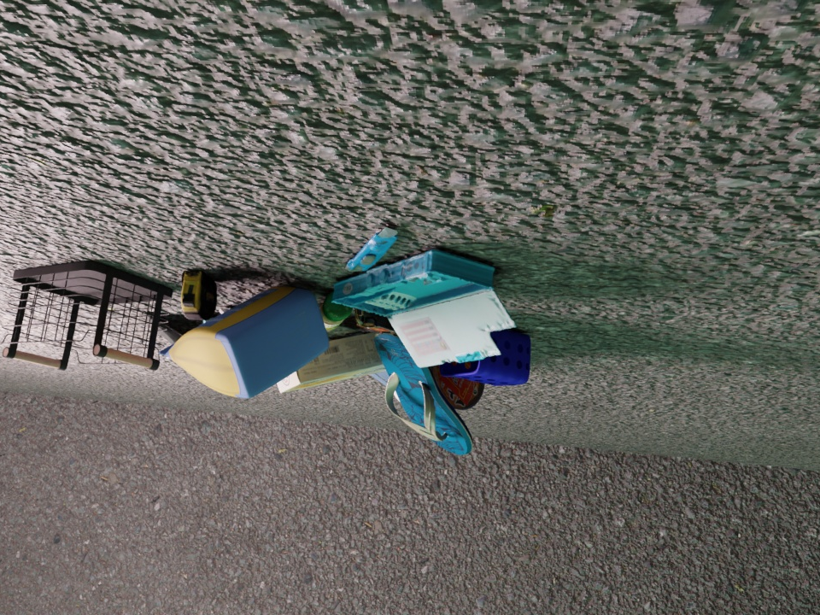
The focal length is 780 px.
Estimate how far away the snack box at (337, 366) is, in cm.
126.3
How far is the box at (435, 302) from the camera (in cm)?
97.8
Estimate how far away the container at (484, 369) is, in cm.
120.1
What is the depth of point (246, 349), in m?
1.050
